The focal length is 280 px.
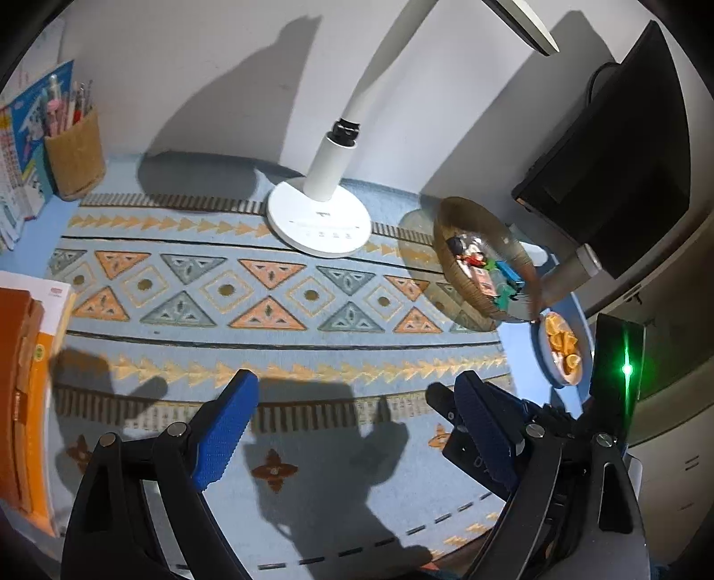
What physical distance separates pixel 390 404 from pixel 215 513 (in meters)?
0.221

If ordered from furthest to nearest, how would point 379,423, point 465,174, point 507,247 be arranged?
point 507,247 > point 465,174 > point 379,423

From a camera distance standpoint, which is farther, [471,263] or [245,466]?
[471,263]

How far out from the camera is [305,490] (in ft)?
0.688

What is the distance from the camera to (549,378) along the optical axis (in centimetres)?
44.6

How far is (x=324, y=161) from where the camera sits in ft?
1.100

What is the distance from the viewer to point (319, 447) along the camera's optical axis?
0.239m

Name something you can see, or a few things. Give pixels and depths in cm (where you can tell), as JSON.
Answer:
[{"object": "toys", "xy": [480, 261], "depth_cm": 44.3}, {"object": "black monitor", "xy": [615, 147]}]

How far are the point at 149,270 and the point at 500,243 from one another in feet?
2.066

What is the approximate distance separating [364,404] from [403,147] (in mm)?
397

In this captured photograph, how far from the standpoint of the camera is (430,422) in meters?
0.300

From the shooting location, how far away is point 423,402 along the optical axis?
311 millimetres

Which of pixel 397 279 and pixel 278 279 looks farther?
pixel 397 279

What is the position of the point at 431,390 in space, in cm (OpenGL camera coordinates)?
(5.7, -6.9, -18.9)

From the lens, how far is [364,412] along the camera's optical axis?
0.277 m

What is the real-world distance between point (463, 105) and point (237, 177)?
381mm

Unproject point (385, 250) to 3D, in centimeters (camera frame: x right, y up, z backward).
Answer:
(4.9, 7.3, -42.1)

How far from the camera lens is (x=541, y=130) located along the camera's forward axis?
36.1 centimetres
